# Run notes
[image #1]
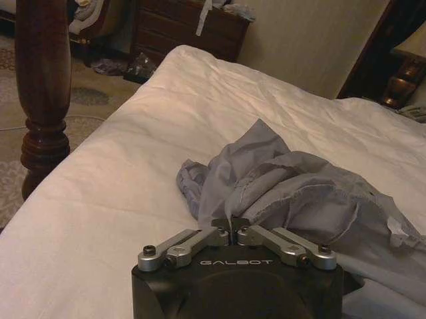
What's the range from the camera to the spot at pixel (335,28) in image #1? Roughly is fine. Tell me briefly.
Looks like 3.3 metres.
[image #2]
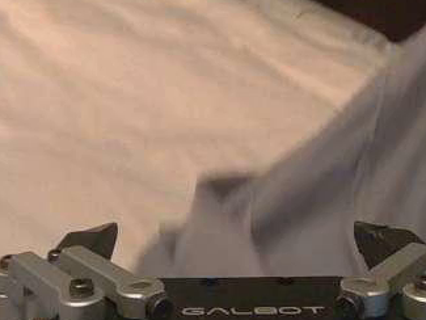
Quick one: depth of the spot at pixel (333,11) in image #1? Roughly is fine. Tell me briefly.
About 3.2 metres.
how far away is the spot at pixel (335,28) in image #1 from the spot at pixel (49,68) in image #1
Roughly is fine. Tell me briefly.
Somewhere around 3.6 metres.
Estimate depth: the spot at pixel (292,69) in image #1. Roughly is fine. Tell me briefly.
Approximately 3.5 metres.
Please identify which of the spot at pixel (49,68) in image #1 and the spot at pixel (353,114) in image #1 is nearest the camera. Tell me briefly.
The spot at pixel (49,68) in image #1, I think.
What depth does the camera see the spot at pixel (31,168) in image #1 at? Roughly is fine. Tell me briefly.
0.6 metres or so.
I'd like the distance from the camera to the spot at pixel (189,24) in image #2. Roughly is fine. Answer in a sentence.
I'd say 1.0 metres.
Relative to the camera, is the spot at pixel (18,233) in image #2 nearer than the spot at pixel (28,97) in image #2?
yes
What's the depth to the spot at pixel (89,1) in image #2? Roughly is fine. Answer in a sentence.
I'd say 1.0 metres.
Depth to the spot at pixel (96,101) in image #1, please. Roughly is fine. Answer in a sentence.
It's roughly 2.1 metres from the lens.
